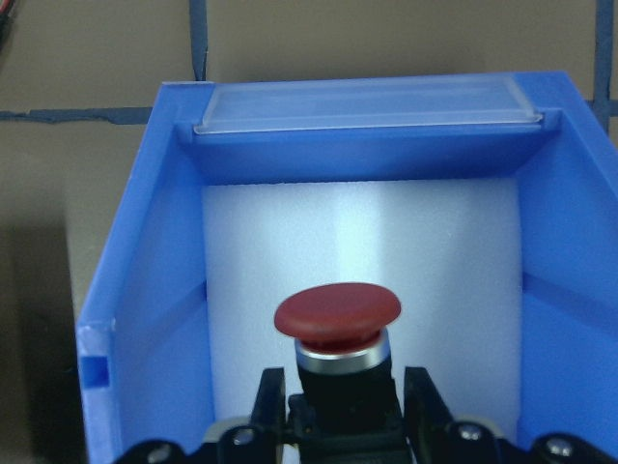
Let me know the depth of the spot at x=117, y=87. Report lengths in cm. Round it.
Approximately 27 cm.

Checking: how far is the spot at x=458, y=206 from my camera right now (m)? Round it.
Approximately 0.25 m.

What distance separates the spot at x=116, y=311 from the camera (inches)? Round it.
Approximately 6 in.

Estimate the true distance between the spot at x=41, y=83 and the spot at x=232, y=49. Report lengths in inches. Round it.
Approximately 5 in.

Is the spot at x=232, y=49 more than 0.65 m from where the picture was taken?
No.

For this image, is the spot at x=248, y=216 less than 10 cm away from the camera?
No.

